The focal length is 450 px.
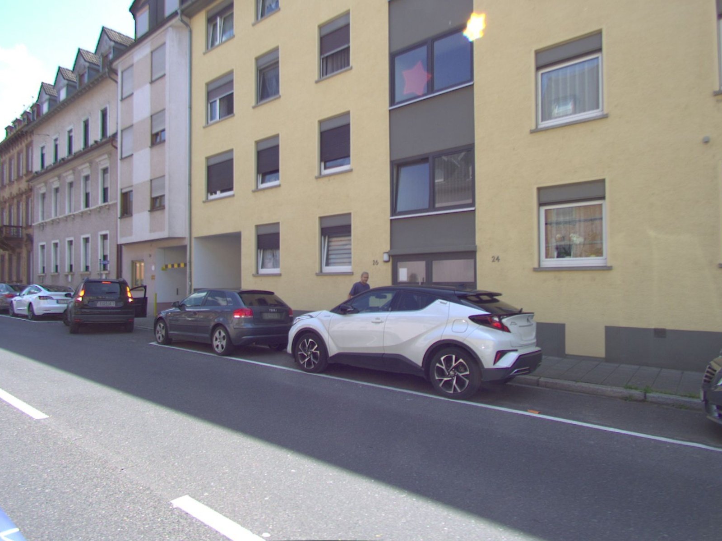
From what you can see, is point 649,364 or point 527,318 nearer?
point 527,318

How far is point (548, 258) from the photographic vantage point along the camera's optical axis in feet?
30.9

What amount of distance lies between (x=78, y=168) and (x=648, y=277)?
2701 centimetres

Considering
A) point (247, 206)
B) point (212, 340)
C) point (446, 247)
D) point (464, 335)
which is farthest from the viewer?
point (247, 206)

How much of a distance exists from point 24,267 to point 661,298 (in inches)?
1440

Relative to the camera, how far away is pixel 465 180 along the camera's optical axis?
620 inches

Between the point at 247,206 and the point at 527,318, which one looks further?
the point at 247,206

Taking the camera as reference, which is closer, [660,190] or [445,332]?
[445,332]

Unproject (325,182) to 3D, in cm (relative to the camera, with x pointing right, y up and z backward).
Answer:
(-104, 245, -1288)

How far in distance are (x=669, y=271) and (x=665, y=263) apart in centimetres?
16

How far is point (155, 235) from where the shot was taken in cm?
1776

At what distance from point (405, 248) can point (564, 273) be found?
3.67 metres

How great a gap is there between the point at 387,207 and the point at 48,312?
1429 cm

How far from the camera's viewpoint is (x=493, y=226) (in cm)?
991

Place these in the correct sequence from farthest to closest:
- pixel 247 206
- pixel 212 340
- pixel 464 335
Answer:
pixel 247 206
pixel 212 340
pixel 464 335

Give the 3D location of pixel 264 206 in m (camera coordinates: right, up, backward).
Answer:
(-3.15, 2.02, -14.44)

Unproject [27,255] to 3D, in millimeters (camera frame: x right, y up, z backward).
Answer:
(-23338, 1010, -29908)

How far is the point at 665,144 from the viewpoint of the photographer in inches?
320

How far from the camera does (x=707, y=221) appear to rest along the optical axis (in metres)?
7.78

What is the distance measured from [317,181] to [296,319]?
5940 mm

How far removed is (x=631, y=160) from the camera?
27.7 ft

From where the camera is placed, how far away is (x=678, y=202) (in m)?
8.02

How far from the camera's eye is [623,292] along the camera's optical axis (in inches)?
334
